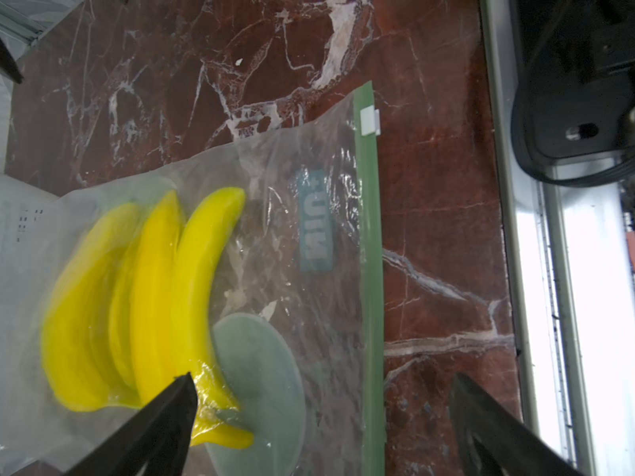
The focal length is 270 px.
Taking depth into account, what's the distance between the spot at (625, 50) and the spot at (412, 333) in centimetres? 15.0 cm
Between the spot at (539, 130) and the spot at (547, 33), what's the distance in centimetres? 4.3 cm
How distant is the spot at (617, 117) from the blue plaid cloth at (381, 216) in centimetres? not in view
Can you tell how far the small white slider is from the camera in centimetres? 15.1 cm
